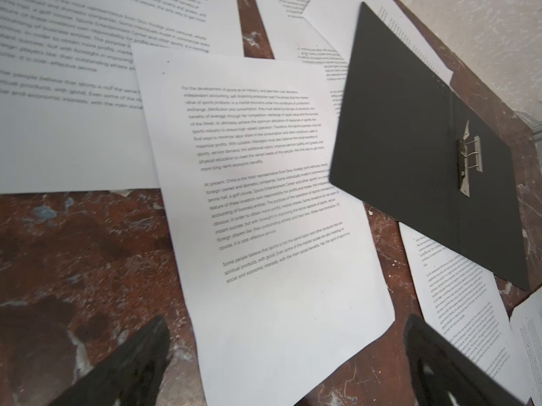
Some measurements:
1. Someone sees this photo directly on a screen. Which half, left or right, should they look at to find the folder?
right
2. Which of the gripper's sides, left or right, faces the folder from the wrist camera's view?
right
